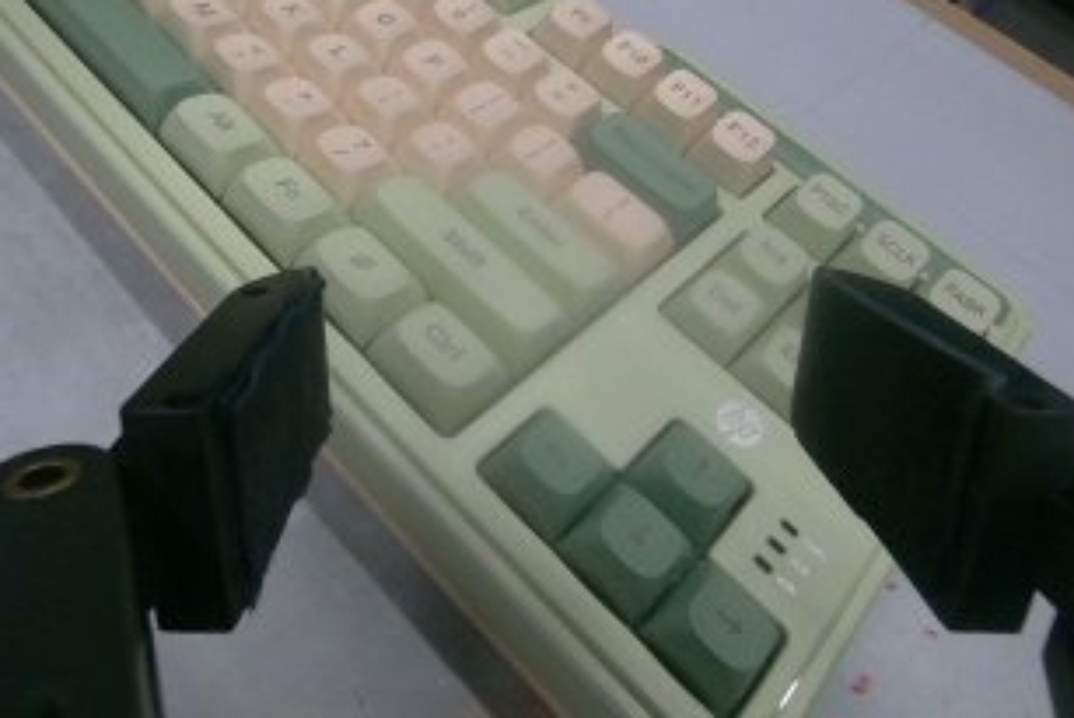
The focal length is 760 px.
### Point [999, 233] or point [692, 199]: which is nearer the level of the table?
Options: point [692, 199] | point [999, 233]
point [999, 233]

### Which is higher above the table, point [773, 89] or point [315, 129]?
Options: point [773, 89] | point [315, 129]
point [315, 129]

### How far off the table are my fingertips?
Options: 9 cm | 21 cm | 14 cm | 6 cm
6 cm

